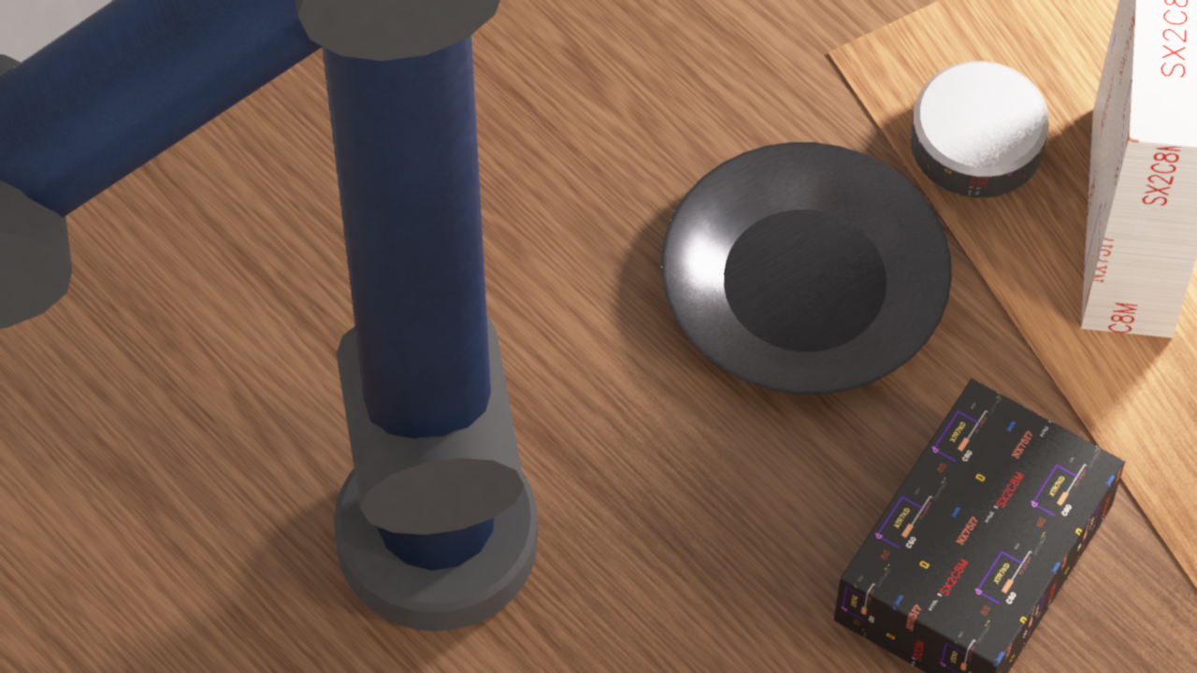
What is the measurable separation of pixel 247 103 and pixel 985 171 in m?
0.469

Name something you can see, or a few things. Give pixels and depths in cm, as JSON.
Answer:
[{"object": "box", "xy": [978, 537], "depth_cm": 220.7}]

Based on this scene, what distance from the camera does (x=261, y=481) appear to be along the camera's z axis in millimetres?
2288

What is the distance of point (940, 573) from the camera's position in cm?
219.6

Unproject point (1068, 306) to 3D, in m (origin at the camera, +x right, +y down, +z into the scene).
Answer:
(0.290, -0.019, 2.348)

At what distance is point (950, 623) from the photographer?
85.85 inches

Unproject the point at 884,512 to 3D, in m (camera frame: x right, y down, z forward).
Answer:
(0.166, 0.103, 2.214)

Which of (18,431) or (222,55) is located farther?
(18,431)

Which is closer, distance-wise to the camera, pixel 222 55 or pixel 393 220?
pixel 222 55

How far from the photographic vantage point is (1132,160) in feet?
7.097

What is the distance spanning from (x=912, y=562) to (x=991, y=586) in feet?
0.157

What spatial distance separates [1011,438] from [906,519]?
0.083m

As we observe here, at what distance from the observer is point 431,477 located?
208.2 centimetres

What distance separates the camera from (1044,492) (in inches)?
87.46

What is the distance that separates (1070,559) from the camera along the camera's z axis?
222.9cm

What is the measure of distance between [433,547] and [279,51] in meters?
0.559

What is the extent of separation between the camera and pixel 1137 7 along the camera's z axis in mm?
2189

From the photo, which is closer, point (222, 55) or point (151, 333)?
point (222, 55)
